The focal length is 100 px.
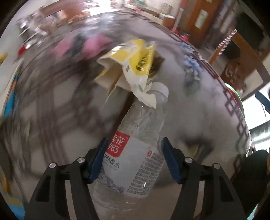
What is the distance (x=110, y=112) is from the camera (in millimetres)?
169

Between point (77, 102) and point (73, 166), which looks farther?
point (77, 102)

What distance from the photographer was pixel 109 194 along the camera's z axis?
69 millimetres

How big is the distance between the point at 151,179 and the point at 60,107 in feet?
0.629

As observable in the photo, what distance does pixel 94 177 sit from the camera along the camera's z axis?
6.5 centimetres

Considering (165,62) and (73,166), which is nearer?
(73,166)

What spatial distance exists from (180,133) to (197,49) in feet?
7.984

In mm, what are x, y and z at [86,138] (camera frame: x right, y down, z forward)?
(-76, 38, 150)

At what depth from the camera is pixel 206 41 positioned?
1511 mm

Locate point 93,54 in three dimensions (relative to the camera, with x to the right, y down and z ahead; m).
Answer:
(-0.099, -0.145, 0.207)

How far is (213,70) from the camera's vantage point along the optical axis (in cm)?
25.4

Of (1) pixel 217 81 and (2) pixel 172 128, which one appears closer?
(2) pixel 172 128

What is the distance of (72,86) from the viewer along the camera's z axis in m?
0.180

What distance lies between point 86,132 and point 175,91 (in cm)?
18.4

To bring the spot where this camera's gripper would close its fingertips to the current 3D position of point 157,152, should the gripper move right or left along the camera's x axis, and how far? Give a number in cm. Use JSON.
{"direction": "right", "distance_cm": 2.3}

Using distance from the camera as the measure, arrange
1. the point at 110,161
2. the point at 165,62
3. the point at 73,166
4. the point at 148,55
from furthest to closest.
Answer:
the point at 165,62, the point at 148,55, the point at 110,161, the point at 73,166

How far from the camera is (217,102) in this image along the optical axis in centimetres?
20.5

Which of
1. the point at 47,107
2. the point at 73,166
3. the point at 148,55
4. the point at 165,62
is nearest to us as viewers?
the point at 73,166

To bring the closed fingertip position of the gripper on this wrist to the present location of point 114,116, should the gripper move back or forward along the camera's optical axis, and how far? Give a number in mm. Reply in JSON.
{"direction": "forward", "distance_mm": 37}

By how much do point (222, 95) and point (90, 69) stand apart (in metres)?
0.357

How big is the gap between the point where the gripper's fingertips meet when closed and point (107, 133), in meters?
0.050

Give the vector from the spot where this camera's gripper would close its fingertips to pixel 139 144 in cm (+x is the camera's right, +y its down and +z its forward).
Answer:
(0.4, -0.7, -3.6)

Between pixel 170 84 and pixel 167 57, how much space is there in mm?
98

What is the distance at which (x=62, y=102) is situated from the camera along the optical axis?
6.53 inches

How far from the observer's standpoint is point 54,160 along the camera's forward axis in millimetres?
126

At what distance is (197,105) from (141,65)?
15.1cm

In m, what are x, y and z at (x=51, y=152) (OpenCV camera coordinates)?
(-0.149, 0.068, 0.130)
